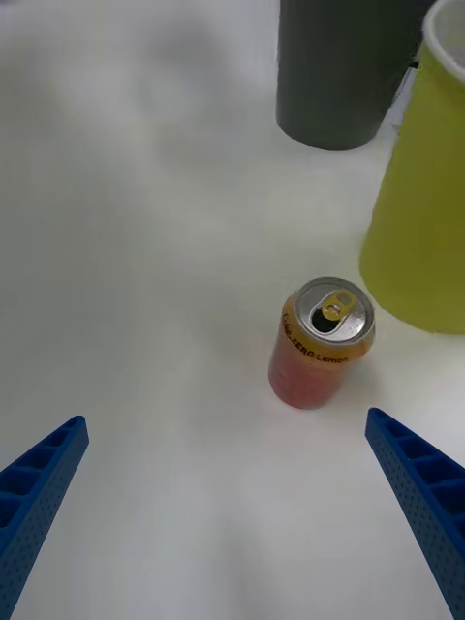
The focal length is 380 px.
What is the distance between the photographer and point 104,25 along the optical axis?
731 millimetres

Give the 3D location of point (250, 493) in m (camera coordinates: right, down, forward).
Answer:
(0.018, 0.146, 0.307)

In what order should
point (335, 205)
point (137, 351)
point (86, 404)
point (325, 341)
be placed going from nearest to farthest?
point (325, 341), point (86, 404), point (137, 351), point (335, 205)

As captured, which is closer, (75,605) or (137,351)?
(75,605)

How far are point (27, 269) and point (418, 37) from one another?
51.6 cm

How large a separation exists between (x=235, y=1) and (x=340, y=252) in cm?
75.8

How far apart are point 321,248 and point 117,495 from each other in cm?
33.3

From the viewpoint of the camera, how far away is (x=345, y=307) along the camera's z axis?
25.8cm

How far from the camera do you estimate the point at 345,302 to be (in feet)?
0.85

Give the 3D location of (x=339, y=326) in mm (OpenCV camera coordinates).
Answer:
(73, 9, 252)

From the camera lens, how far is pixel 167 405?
1.125 feet

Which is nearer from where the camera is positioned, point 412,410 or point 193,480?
point 193,480

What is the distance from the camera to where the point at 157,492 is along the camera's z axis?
0.30 metres

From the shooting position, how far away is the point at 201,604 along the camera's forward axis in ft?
0.88

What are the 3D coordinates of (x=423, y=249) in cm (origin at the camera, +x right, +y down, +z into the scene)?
(16.4, -5.4, 31.9)

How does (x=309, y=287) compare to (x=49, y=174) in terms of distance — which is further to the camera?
(x=49, y=174)

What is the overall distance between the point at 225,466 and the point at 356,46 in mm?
468

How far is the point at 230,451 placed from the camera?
32.5cm

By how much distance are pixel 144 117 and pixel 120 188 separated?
166 millimetres

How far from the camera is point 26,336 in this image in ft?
1.20

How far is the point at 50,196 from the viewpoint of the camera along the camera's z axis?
1.546 feet

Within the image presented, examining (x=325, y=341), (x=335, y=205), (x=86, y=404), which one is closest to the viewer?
(x=325, y=341)

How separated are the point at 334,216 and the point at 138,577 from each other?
0.43 meters
